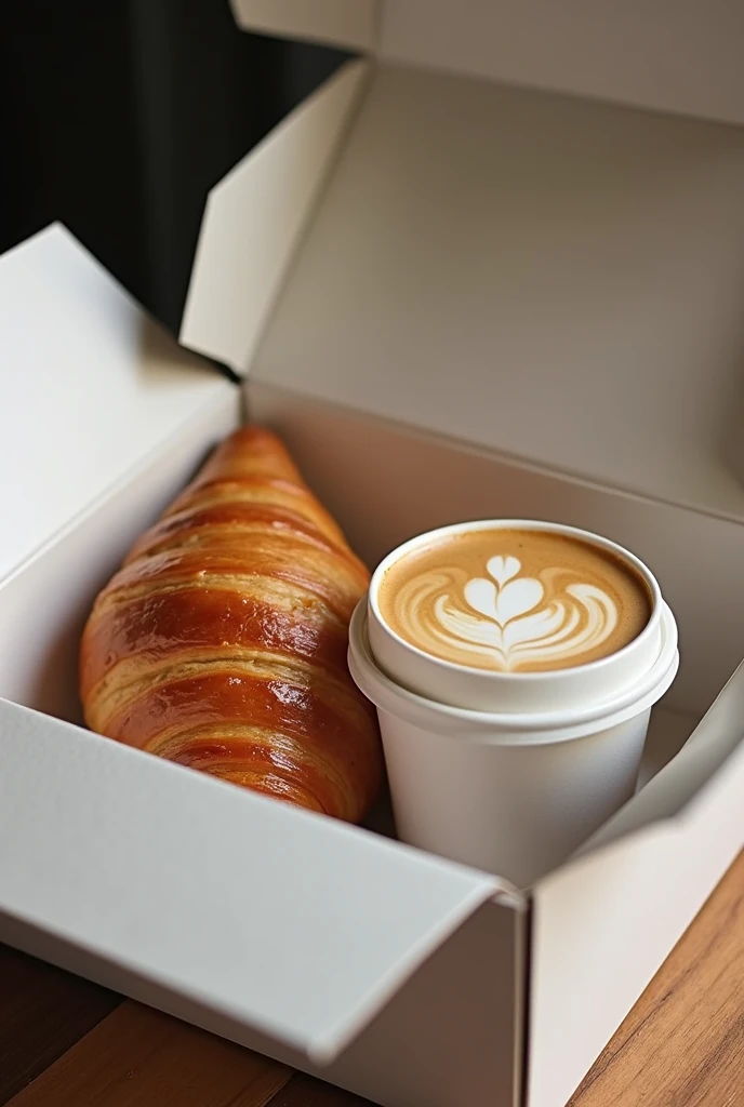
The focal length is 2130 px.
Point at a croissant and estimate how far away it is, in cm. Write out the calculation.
Position in the image: (239, 637)
Edges: (206, 464), (276, 796)
Span in the image = √((276 - 206)² + (796 - 464)²) = 339 px
Real span ≈ 9.9 cm
Depth = focal length × real span / span in the image = 2130 × 9.9 / 339 = 62.2 cm
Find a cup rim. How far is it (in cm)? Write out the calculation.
Position in the image: (513, 720)
Edges: (360, 689), (659, 697)
Span in the image = √((659 - 360)² + (697 - 689)²) = 299 px
Real span ≈ 8.0 cm
Depth = focal length × real span / span in the image = 2130 × 8.0 / 299 = 57.0 cm
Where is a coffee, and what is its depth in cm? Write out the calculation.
Position in the image: (515, 600)
Edges: (377, 596), (652, 604)
Span in the image = √((652 - 377)² + (604 - 596)²) = 275 px
Real span ≈ 7.7 cm
Depth = focal length × real span / span in the image = 2130 × 7.7 / 275 = 59.6 cm
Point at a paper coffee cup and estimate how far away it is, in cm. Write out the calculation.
Position in the image: (505, 720)
Edges: (472, 863), (561, 527)
Span in the image = √((561 - 472)² + (863 - 527)²) = 348 px
Real span ≈ 9.5 cm
Depth = focal length × real span / span in the image = 2130 × 9.5 / 348 = 58.1 cm
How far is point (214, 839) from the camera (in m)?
0.51
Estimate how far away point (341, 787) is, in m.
0.61
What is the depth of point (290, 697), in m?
0.61
